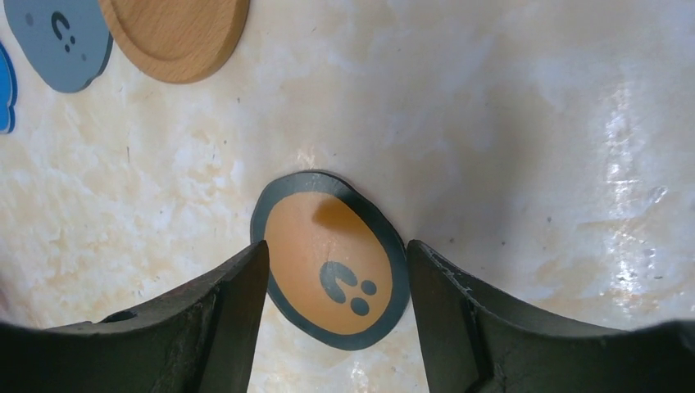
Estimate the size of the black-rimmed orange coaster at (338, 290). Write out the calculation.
Actual size ≈ 9.0 cm
Edges: (262, 193), (394, 325)
Apparent size = sqrt((394 - 262)^2 + (325 - 193)^2) = 187 px
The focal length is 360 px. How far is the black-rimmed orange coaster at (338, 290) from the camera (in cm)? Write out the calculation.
Depth = focal length * actual size / apparent size = 360 * 9.0 / 187 = 17.3 cm
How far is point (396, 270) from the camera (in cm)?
15.7
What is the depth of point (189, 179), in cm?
19.4
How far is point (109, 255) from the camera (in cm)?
24.6
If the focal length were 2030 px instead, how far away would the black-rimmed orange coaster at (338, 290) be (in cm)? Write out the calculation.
Depth = focal length * actual size / apparent size = 2030 * 9.0 / 187 = 97.7 cm
